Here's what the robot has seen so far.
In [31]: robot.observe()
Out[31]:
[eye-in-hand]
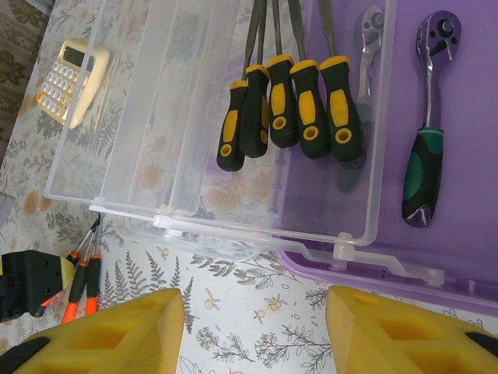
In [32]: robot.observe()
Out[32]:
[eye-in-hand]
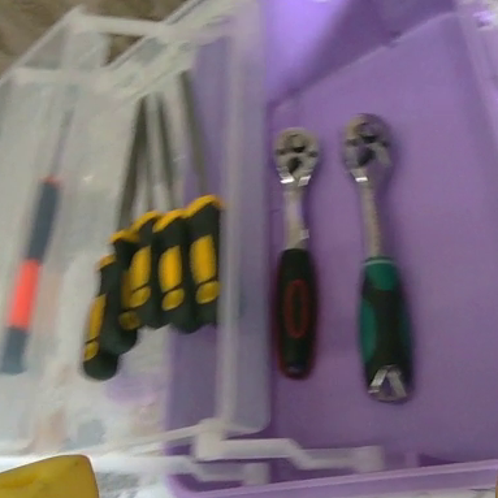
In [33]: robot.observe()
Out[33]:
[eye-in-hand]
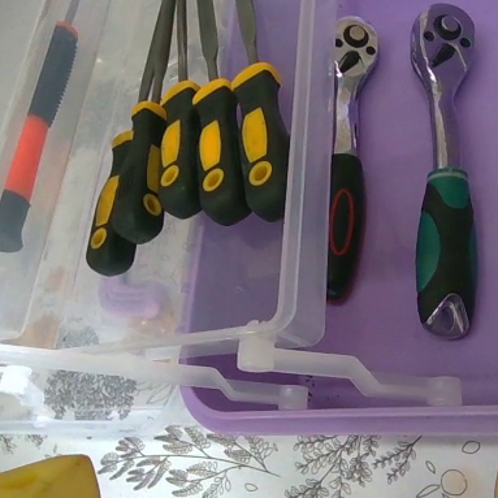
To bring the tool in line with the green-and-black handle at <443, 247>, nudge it right.
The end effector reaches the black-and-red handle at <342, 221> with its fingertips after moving 0.022 m right, 0.004 m up and 0.142 m forward.
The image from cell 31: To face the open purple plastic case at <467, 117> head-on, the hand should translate 0.150 m right and 0.027 m up.
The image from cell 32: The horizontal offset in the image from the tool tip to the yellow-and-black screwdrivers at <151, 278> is 0.059 m left.
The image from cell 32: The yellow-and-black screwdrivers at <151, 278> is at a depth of 0.213 m.
